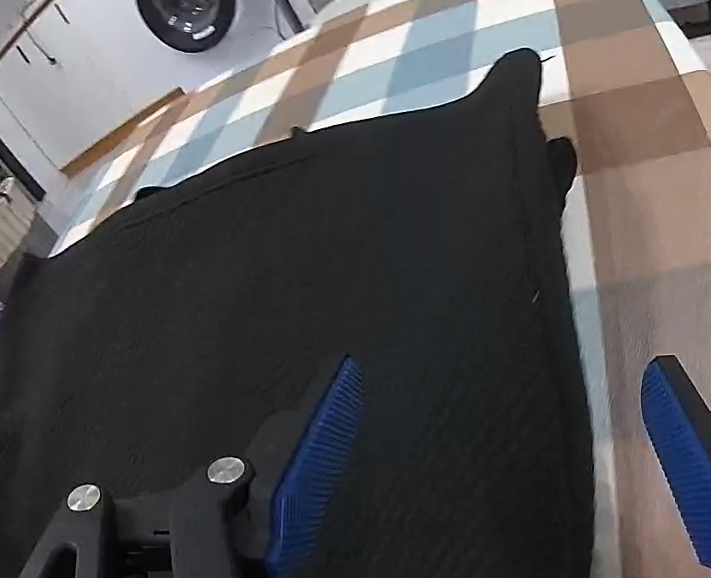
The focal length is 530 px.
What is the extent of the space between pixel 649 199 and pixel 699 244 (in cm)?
3.5

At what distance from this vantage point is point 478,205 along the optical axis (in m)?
0.235

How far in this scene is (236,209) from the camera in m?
0.357

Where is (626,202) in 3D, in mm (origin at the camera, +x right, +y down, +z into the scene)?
(118, -38, 208)

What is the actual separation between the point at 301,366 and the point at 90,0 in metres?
2.696

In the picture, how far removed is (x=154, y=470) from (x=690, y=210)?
0.936ft

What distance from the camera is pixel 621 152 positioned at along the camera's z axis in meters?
0.227

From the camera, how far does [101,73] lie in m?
2.452

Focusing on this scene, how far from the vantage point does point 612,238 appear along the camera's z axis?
202 millimetres

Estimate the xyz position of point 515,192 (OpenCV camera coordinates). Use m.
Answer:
(0.071, -0.043, 0.226)

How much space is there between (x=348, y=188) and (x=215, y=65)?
234.3 cm

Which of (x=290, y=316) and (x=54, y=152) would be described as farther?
(x=54, y=152)

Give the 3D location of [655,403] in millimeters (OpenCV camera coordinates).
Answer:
(60, 25, 95)

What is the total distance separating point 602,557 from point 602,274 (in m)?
0.111

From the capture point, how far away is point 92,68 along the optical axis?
243.6 cm

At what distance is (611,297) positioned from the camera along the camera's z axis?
18.7cm

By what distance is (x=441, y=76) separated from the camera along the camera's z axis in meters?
0.360

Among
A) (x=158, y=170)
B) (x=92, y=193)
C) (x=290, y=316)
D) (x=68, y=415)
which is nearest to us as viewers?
(x=290, y=316)

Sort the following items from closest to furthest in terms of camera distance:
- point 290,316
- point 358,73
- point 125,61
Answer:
1. point 290,316
2. point 358,73
3. point 125,61

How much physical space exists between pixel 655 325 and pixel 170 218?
14.11 inches

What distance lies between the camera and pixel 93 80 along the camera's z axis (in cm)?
249.7

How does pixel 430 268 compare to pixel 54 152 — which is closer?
pixel 430 268

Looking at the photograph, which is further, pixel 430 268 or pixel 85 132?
pixel 85 132
